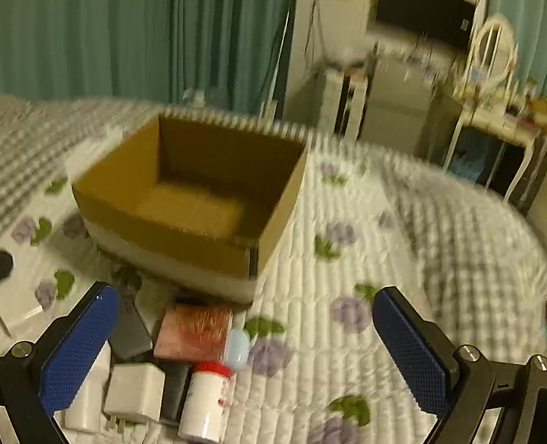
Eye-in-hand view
> Given 200cm, is the surface at (355, 82) nearer the camera than that?
yes
> Report the depth value at the quilted cloth bedspread at (346, 360). [centimeters] Tell me briefly.
27.2cm or so.
> What depth would a depth sensor at the camera report for the matt brown cardboard box at (193, 206)? [centimeters] Answer in a sentence.
I'd say 41.3cm.
> Point to the glossy white plastic bottle.
(204, 401)
